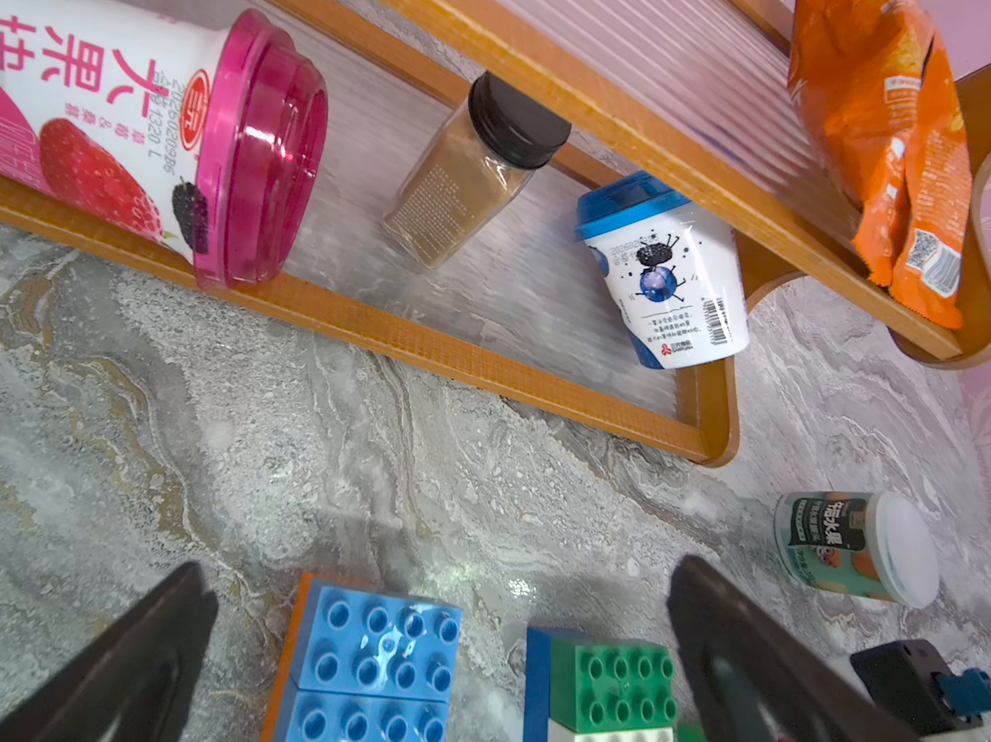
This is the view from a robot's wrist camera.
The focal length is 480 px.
Query: Could you tell me how long the blue block at (374, 643) is in the real world? No need to be exact.
Result: approximately 65 mm
Query: What distance is the blue slab at (539, 634) from the camera at? No need to be exact.
Result: approximately 251 mm
